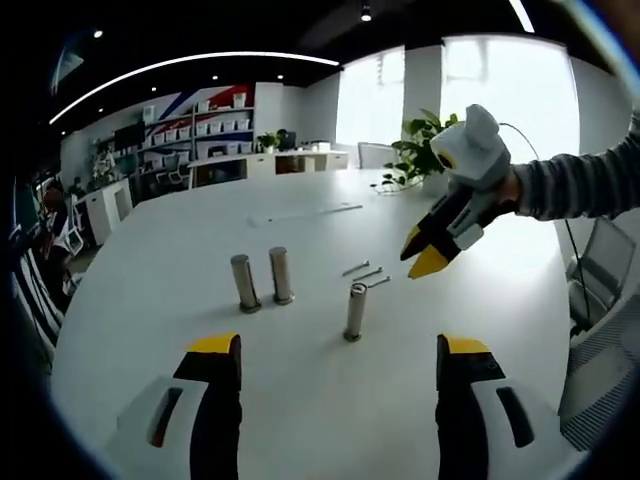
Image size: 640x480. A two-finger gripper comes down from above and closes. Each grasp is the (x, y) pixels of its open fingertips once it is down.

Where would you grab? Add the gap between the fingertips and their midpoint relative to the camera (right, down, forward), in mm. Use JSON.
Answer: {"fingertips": [[260, 275], [300, 275]], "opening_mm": 45, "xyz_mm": [-58, 34, 224]}

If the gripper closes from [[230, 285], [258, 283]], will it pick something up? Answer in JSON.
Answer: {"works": true}

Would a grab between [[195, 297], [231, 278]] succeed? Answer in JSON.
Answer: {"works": false, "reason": "finger_hits_object"}

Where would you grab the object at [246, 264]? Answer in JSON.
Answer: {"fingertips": [[229, 291], [258, 275]]}

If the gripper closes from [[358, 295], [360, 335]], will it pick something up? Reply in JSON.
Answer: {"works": true}

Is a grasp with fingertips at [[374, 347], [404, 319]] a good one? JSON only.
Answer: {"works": false, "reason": "misses"}

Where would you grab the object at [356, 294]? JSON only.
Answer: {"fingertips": [[335, 310], [374, 316]]}

